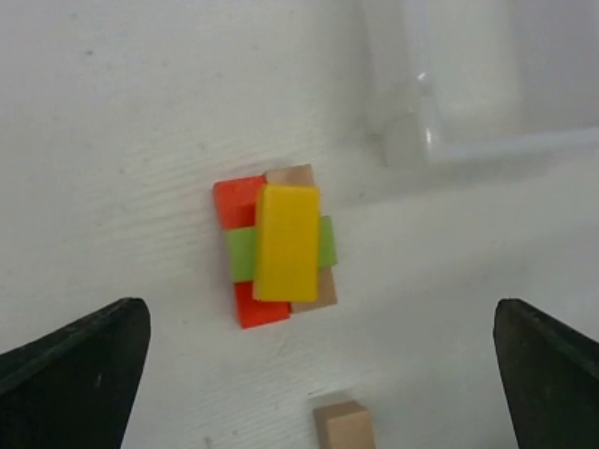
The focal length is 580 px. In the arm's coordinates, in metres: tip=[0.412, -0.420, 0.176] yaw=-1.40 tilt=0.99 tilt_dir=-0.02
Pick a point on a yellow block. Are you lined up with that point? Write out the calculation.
Yellow block: pixel (286, 210)
Spot straight below the gripper: (240, 326)
Error right in the picture: about 0.016 m
Error up in the picture: about 0.056 m
Picture right, in the arm's axes = (cos(yaw), sin(yaw)) = (cos(-1.40), sin(-1.40)) = (0.170, -0.985)
Picture up, in the arm's axes = (-sin(yaw), cos(yaw)) = (0.985, 0.170)
Move = error right * picture right + error up * picture up = 0.016 * (0.170, -0.985) + 0.056 * (0.985, 0.170) = (0.058, -0.006) m
New position = tip + move = (0.412, -0.420) + (0.058, -0.006) = (0.470, -0.426) m
Distance to move = sqrt(0.058^2 + (-0.006)^2) = 0.058 m
Lined up (within 0.02 m)? 0.058 >= 0.02, so no
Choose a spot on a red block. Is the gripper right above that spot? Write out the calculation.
Red block: pixel (235, 195)
Spot straight below the gripper: (240, 326)
Error right in the picture: about -0.007 m
Error up in the picture: about 0.068 m
Picture right, in the arm's axes = (cos(yaw), sin(yaw)) = (cos(-1.40), sin(-1.40)) = (0.170, -0.985)
Picture up, in the arm's axes = (-sin(yaw), cos(yaw)) = (0.985, 0.170)
Move = error right * picture right + error up * picture up = -0.007 * (0.170, -0.985) + 0.068 * (0.985, 0.170) = (0.066, 0.018) m
New position = tip + move = (0.412, -0.420) + (0.066, 0.018) = (0.478, -0.402) m
Distance to move = sqrt(0.066^2 + 0.018^2) = 0.068 m
Lined up (within 0.02 m)? 0.068 >= 0.02, so no
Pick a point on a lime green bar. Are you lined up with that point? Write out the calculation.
Lime green bar: pixel (241, 240)
Spot straight below the gripper: (240, 326)
Error right in the picture: about -0.004 m
Error up in the picture: about 0.042 m
Picture right, in the arm's axes = (cos(yaw), sin(yaw)) = (cos(-1.40), sin(-1.40)) = (0.170, -0.985)
Picture up, in the arm's axes = (-sin(yaw), cos(yaw)) = (0.985, 0.170)
Move = error right * picture right + error up * picture up = -0.004 * (0.170, -0.985) + 0.042 * (0.985, 0.170) = (0.041, 0.011) m
New position = tip + move = (0.412, -0.420) + (0.041, 0.011) = (0.453, -0.409) m
Distance to move = sqrt(0.041^2 + 0.011^2) = 0.042 m
Lined up (within 0.02 m)? 0.042 >= 0.02, so no
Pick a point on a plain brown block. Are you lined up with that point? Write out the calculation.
Plain brown block: pixel (343, 424)
Spot straight below the gripper: (240, 326)
Error right in the picture: about 0.057 m
Error up in the picture: about -0.053 m
Picture right, in the arm's axes = (cos(yaw), sin(yaw)) = (cos(-1.40), sin(-1.40)) = (0.170, -0.985)
Picture up, in the arm's axes = (-sin(yaw), cos(yaw)) = (0.985, 0.170)
Move = error right * picture right + error up * picture up = 0.057 * (0.170, -0.985) + (-0.053) * (0.985, 0.170) = (-0.043, -0.065) m
New position = tip + move = (0.412, -0.420) + (-0.043, -0.065) = (0.369, -0.485) m
Distance to move = sqrt((-0.043)^2 + (-0.065)^2) = 0.078 m
Lined up (within 0.02 m)? 0.078 >= 0.02, so no
